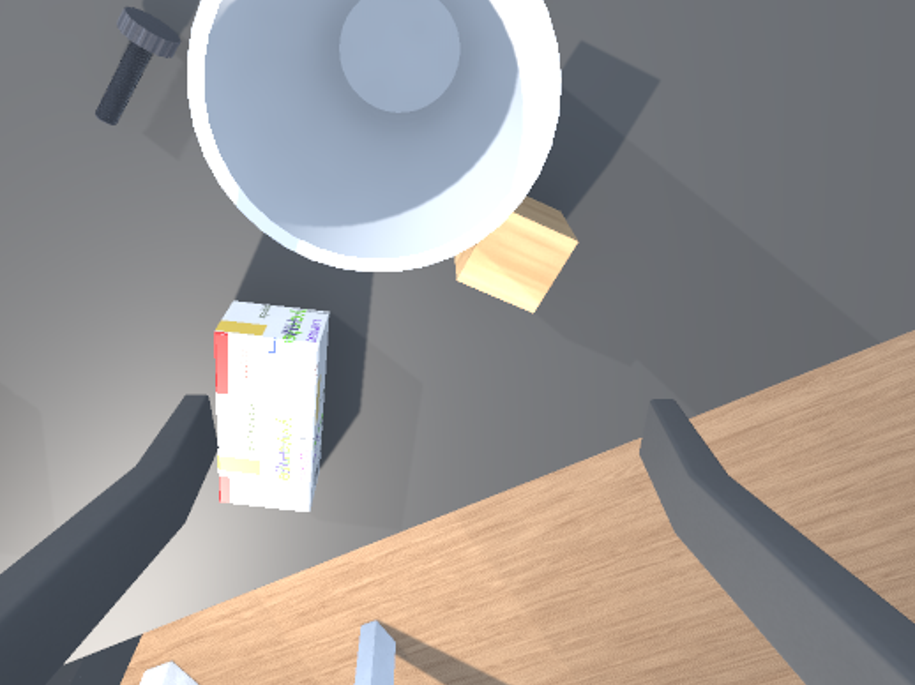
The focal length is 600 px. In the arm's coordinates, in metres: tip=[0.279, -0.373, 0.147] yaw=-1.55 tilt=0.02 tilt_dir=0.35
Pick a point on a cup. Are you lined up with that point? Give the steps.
Cup: pixel (373, 78)
Spot straight below the gripper: (427, 254)
Error right in the image ~ -0.019 m
Error up in the image ~ 0.068 m
Image right, in the arm's axes = (cos(yaw), sin(yaw)) = (cos(-1.55), sin(-1.55)) = (0.021, -1.000)
Image up, in the arm's axes = (-sin(yaw), cos(yaw)) = (1.000, 0.021)
Move = error right * image right + error up * image up = -0.019 * (0.021, -1.000) + 0.068 * (1.000, 0.021) = (0.068, 0.020) m
New position = tip + move = (0.279, -0.373) + (0.068, 0.020) = (0.347, -0.353) m
Length of the move = sqrt(0.068**2 + 0.020**2) = 0.071 m
Lined up (within 0.02 m)? 0.071 >= 0.02, so no
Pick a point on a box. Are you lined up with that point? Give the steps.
Box: pixel (271, 403)
Spot straight below the gripper: (427, 254)
Error right in the image ~ -0.063 m
Error up in the image ~ -0.054 m
Image right, in the arm's axes = (cos(yaw), sin(yaw)) = (cos(-1.55), sin(-1.55)) = (0.021, -1.000)
Image up, in the arm's axes = (-sin(yaw), cos(yaw)) = (1.000, 0.021)
Move = error right * image right + error up * image up = -0.063 * (0.021, -1.000) + (-0.054) * (1.000, 0.021) = (-0.055, 0.062) m
New position = tip + move = (0.279, -0.373) + (-0.055, 0.062) = (0.224, -0.311) m
Length of the move = sqrt((-0.055)**2 + 0.062**2) = 0.083 m
Lined up (within 0.02 m)? 0.083 >= 0.02, so no
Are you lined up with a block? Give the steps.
Block: pixel (520, 255)
Spot straight below the gripper: (427, 254)
Error right in the image ~ 0.032 m
Error up in the image ~ 0.012 m
Image right, in the arm's axes = (cos(yaw), sin(yaw)) = (cos(-1.55), sin(-1.55)) = (0.021, -1.000)
Image up, in the arm's axes = (-sin(yaw), cos(yaw)) = (1.000, 0.021)
Move = error right * image right + error up * image up = 0.032 * (0.021, -1.000) + 0.012 * (1.000, 0.021) = (0.013, -0.032) m
New position = tip + move = (0.279, -0.373) + (0.013, -0.032) = (0.292, -0.405) m
Length of the move = sqrt(0.013**2 + (-0.032)**2) = 0.035 m
Lined up (within 0.02 m)? 0.035 >= 0.02, so no
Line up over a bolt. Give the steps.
Bolt: pixel (136, 57)
Spot straight below the gripper: (427, 254)
Error right in the image ~ -0.096 m
Error up in the image ~ 0.077 m
Image right, in the arm's axes = (cos(yaw), sin(yaw)) = (cos(-1.55), sin(-1.55)) = (0.021, -1.000)
Image up, in the arm's axes = (-sin(yaw), cos(yaw)) = (1.000, 0.021)
Move = error right * image right + error up * image up = -0.096 * (0.021, -1.000) + 0.077 * (1.000, 0.021) = (0.075, 0.098) m
New position = tip + move = (0.279, -0.373) + (0.075, 0.098) = (0.354, -0.275) m
Length of the move = sqrt(0.075**2 + 0.098**2) = 0.123 m
Lined up to begin with (within 0.02 m)? 0.123 >= 0.02, so no
